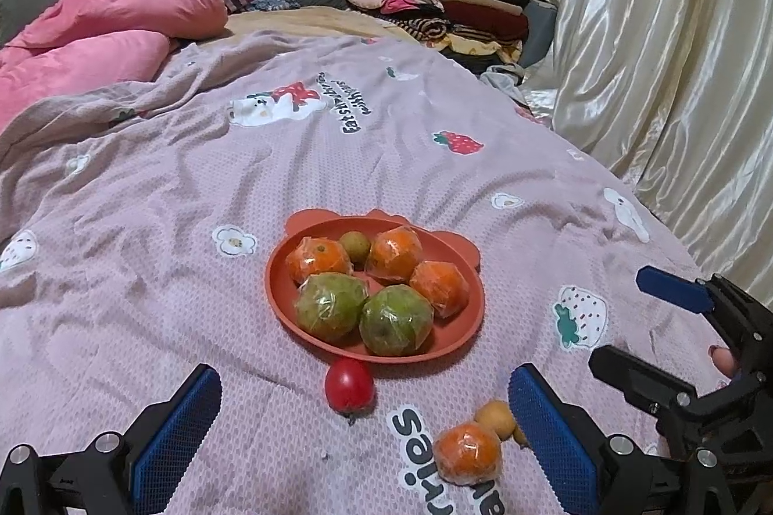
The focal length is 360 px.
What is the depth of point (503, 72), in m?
1.411
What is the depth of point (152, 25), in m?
0.597
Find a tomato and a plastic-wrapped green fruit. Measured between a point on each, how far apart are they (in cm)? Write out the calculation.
Tomato: at (349, 382), depth: about 19.6 cm
Plastic-wrapped green fruit: at (397, 318), depth: about 21.0 cm
Difference in the image plane: about 4.5 cm
Depth difference = 21.0 - 19.6 = 1.4 cm
Straight-line distance = sqrt(difference in the image plane^2 + depth difference^2) = sqrt(4.5^2 + 1.4^2) = 4.7 cm
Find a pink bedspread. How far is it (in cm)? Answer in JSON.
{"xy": [103, 43], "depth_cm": 39.3}
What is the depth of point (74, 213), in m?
0.247
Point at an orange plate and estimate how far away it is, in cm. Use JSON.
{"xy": [442, 245], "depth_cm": 28.8}
